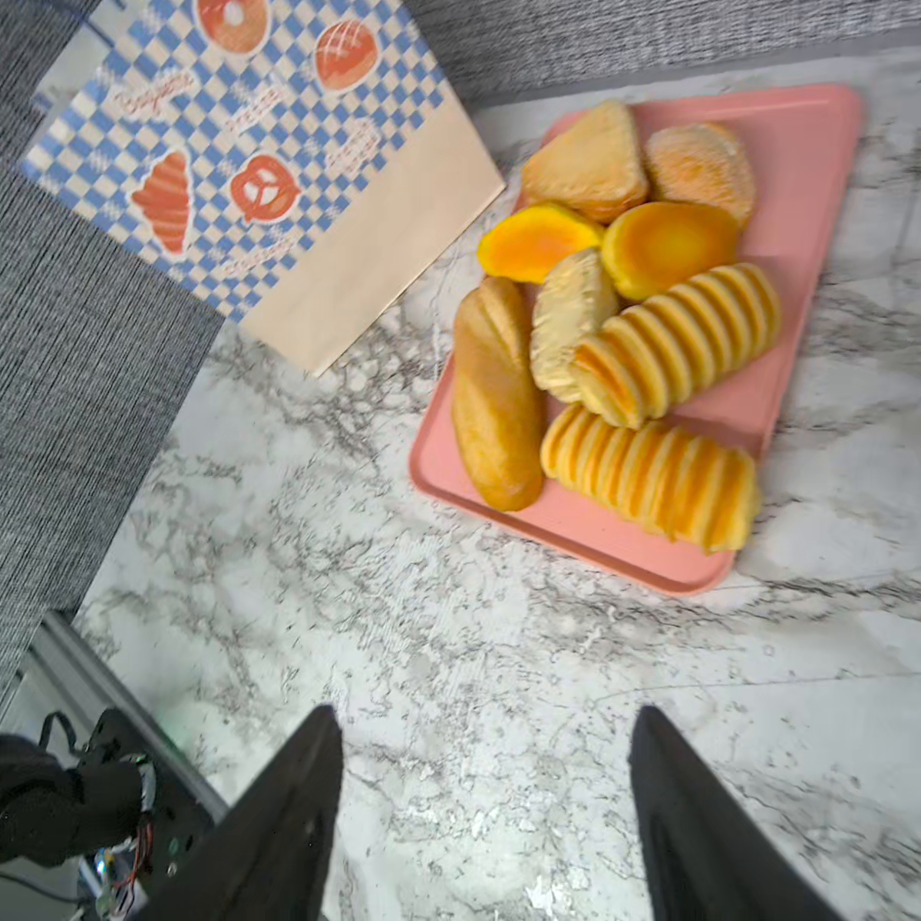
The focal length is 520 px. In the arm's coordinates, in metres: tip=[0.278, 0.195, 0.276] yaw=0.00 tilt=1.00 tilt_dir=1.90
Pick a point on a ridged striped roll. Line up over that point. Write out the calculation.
Ridged striped roll: at (675, 343)
Spot straight below the gripper: (678, 719)
Offset right in the image ~ 0.040 m
Offset up in the image ~ 0.194 m
Image right, in the arm's axes = (cos(yaw), sin(yaw)) = (cos(0.00), sin(0.00)) = (1.000, 0.000)
Image up, in the arm's axes = (-sin(yaw), cos(yaw)) = (0.000, 1.000)
Move = offset right * image right + offset up * image up = 0.040 * (1.000, 0.000) + 0.194 * (0.000, 1.000) = (0.040, 0.194) m
Goal = tip + move = (0.278, 0.195) + (0.040, 0.194) = (0.318, 0.389) m
Length of the move = sqrt(0.040**2 + 0.194**2) = 0.198 m
Lined up already (within 0.02 m)? 0.198 >= 0.02, so no
